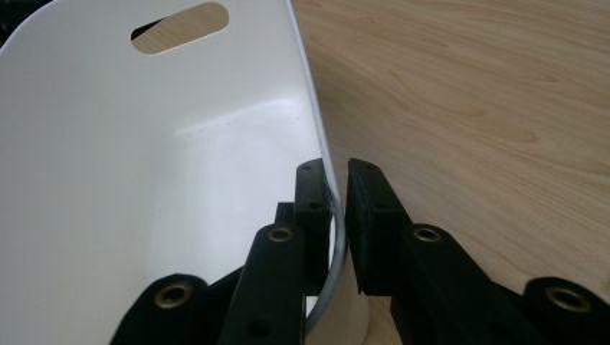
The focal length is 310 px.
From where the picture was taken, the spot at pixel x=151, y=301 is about 2.2 in away.
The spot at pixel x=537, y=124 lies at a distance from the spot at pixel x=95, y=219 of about 13.5 in.
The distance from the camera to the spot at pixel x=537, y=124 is 9.4 in.
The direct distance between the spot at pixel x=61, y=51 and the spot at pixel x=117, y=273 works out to 6.6 in.
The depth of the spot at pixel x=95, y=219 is 9.1 in.
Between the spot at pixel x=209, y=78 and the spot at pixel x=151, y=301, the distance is 10.2 in.
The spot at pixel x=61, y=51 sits 8.9 in from the camera.
